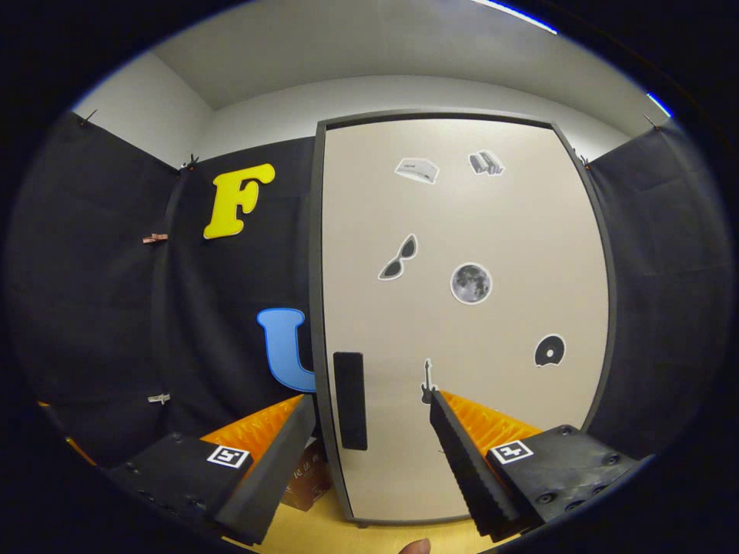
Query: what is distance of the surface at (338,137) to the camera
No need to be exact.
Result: Around 12 in.
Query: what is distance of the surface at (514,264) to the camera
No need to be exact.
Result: Around 10 in.
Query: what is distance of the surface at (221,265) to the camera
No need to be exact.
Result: Around 28 in.
